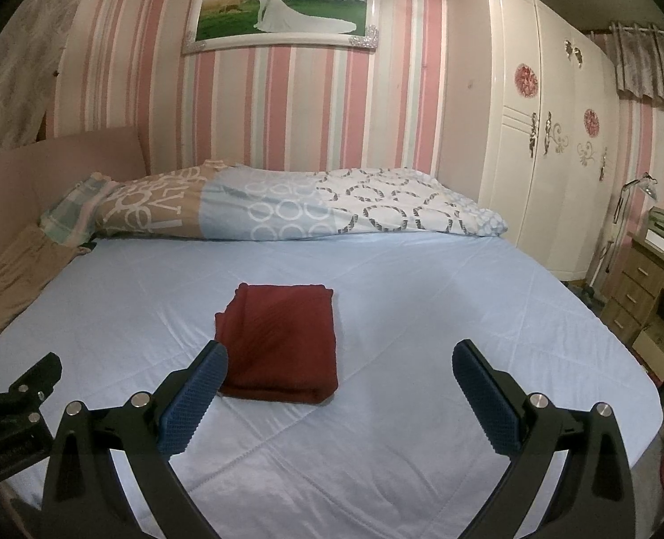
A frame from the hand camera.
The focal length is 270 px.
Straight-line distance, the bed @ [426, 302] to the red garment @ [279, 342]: 15.0 inches.
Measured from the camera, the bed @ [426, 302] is 25.2 inches away.
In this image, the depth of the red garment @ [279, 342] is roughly 16.7 inches.
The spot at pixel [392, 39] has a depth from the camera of 52.6 inches.
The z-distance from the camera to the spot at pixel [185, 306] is 22.6 inches.
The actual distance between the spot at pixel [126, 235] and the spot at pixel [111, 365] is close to 31.0 inches.
